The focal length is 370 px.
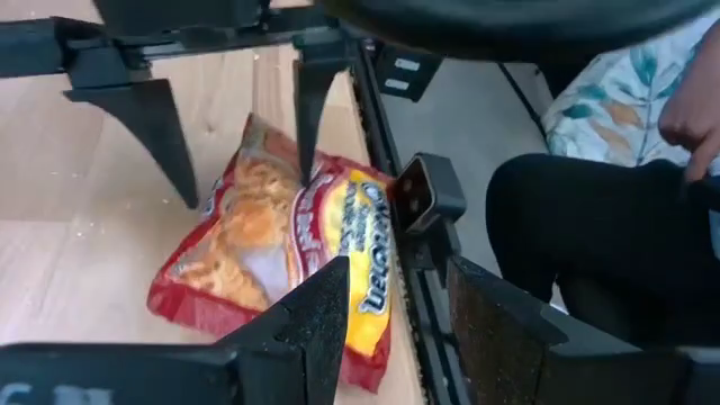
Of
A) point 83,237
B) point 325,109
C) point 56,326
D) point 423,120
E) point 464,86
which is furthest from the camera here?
point 464,86

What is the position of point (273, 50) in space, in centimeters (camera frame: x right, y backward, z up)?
(-8.8, -35.7, 15.4)

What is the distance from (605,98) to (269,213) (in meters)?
2.208

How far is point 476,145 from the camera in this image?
1.887 metres

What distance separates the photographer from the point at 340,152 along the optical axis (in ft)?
1.010

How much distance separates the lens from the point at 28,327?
0.167 m

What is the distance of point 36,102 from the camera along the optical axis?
0.235 meters

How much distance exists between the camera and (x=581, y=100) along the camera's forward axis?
6.572 ft

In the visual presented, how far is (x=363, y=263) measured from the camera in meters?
0.208

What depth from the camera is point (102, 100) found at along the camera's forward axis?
16.7cm

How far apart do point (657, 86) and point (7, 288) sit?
2.241 metres

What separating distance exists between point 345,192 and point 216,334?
0.355 ft

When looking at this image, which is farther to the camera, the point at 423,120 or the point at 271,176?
the point at 423,120

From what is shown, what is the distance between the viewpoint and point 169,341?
190 millimetres

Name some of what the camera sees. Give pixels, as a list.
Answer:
- person (609, 225)

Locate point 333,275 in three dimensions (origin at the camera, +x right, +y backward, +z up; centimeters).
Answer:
(-0.7, -9.0, -1.7)

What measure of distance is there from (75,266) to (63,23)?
0.384 feet

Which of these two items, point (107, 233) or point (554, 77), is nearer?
point (107, 233)
